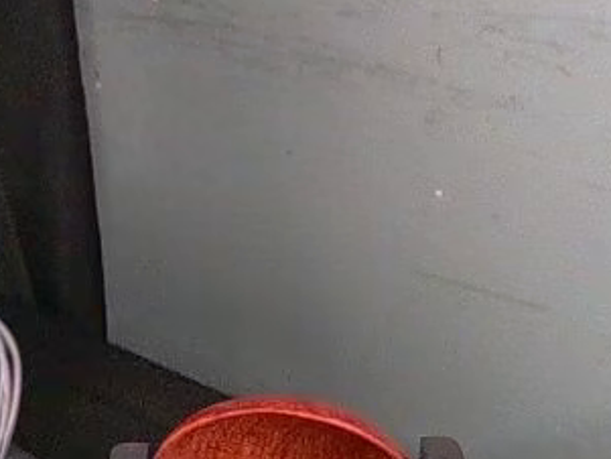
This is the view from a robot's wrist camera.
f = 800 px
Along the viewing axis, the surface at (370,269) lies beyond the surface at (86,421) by 0.284 m.
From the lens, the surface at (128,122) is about 0.905 m away.
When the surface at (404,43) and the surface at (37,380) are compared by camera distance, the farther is the surface at (404,43).
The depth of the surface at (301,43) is 0.756 m.
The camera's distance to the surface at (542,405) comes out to 0.808 m.
